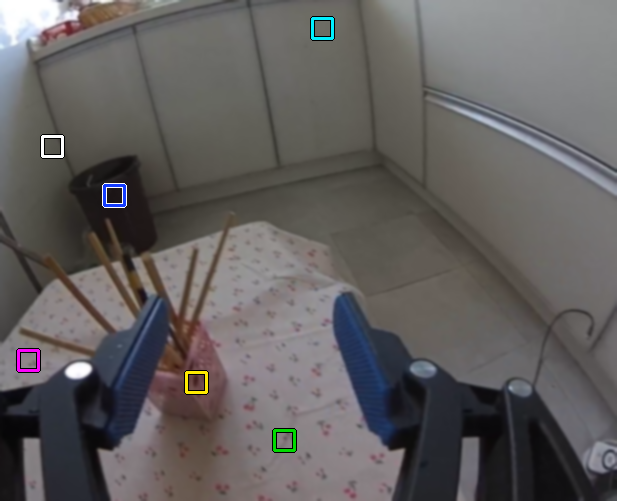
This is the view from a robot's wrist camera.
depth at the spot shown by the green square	32.5 cm
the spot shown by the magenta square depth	40.1 cm
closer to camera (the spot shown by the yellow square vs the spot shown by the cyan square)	the spot shown by the yellow square
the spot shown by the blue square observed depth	92.9 cm
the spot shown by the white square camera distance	95.8 cm
